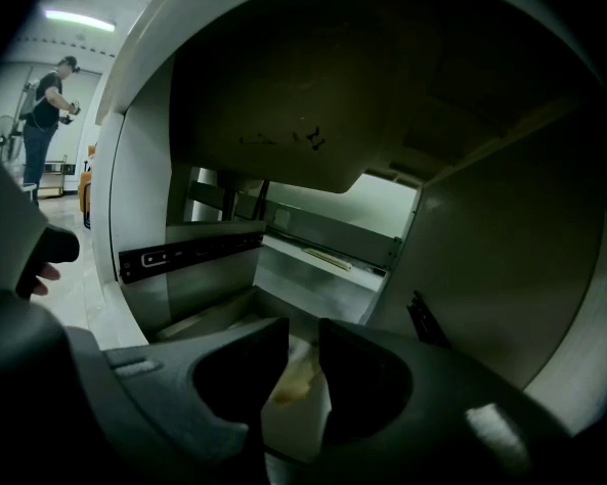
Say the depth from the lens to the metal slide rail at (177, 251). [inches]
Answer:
5.6 inches from the camera.
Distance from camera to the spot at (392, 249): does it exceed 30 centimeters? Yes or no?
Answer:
yes
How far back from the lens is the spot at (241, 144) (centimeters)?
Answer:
Maybe 13.0 centimeters.
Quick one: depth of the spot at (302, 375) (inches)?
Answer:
It's 8.0 inches away.
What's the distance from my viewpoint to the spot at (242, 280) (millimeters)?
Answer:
The spot at (242, 280) sits about 274 millimeters away.
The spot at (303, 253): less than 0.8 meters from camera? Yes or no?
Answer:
yes
